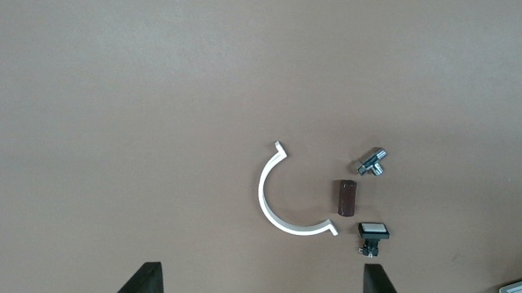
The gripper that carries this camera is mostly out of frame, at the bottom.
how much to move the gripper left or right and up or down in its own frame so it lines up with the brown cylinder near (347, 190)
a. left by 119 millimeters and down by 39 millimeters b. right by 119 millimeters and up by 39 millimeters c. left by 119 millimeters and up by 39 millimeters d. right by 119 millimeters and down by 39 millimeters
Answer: d
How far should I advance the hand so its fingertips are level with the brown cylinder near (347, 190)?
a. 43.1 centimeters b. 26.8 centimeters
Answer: a
